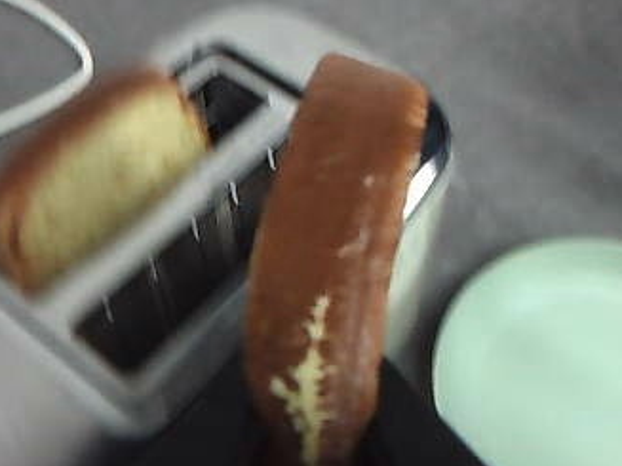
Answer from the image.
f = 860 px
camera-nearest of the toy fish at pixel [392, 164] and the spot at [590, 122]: not in frame
